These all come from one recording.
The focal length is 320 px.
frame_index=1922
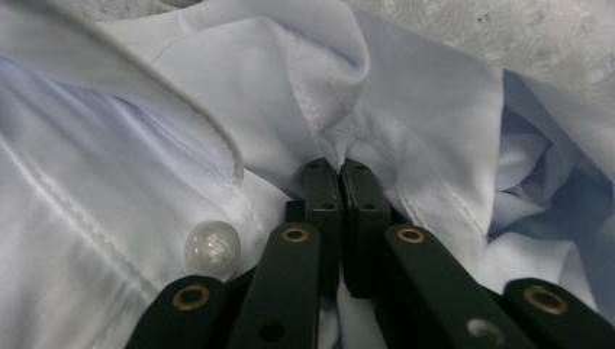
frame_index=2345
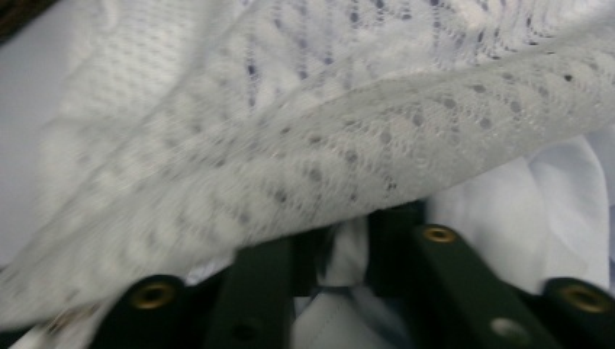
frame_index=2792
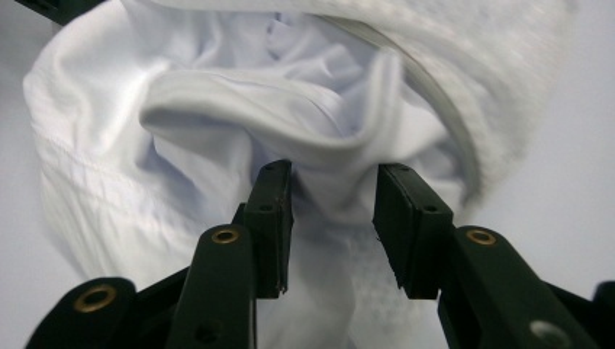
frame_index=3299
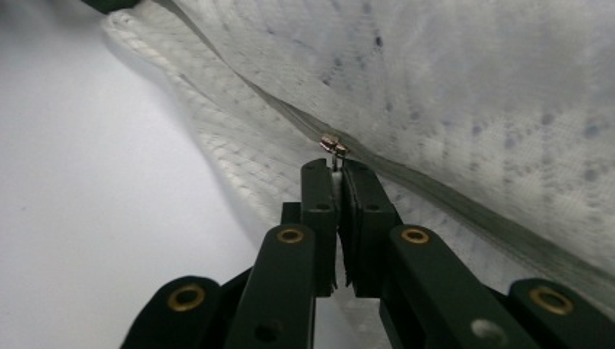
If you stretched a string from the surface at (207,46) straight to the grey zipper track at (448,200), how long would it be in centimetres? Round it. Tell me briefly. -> About 11 centimetres, straight-line.
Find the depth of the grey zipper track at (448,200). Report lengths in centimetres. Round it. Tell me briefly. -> Approximately 10 centimetres.
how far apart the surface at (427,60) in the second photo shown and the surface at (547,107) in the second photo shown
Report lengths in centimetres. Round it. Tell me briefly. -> My estimate is 4 centimetres.
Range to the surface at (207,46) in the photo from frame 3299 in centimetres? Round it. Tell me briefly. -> 13 centimetres.
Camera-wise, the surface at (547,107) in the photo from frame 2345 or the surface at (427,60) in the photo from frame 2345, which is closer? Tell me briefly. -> The surface at (547,107) in the photo from frame 2345 is closest.
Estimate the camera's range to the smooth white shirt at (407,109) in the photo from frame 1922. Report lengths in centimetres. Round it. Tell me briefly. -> It's 10 centimetres away.
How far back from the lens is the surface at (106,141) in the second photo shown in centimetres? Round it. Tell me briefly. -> The depth is 14 centimetres.
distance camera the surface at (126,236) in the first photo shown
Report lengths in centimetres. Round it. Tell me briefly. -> About 9 centimetres.
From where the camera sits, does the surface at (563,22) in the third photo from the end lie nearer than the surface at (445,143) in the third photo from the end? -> no
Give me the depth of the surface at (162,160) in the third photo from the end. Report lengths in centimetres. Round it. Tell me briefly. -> About 12 centimetres from the camera.
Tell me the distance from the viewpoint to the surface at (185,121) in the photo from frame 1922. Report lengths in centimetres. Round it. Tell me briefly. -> Depth: 10 centimetres.
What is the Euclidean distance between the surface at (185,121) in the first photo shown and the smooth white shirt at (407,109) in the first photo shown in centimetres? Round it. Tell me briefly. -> It's about 7 centimetres.
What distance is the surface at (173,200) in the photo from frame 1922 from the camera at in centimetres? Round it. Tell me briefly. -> 10 centimetres or so.
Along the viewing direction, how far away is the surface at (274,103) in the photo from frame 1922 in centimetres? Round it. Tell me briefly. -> Looks like 10 centimetres.
